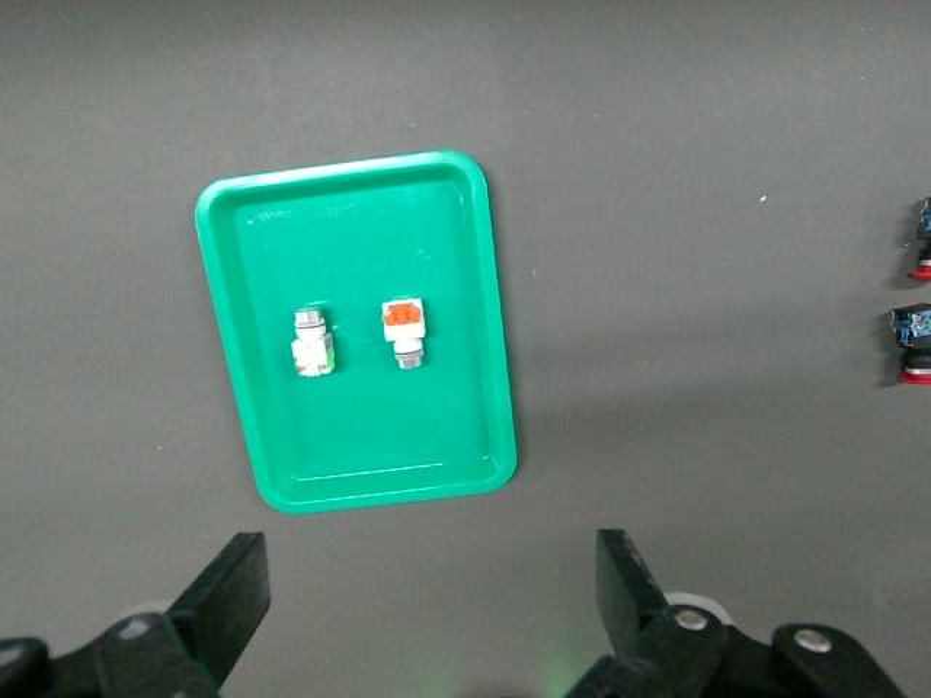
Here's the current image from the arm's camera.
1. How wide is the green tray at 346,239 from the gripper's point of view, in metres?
Just about 0.265 metres.
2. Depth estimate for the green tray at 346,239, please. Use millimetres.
That's 537 millimetres.
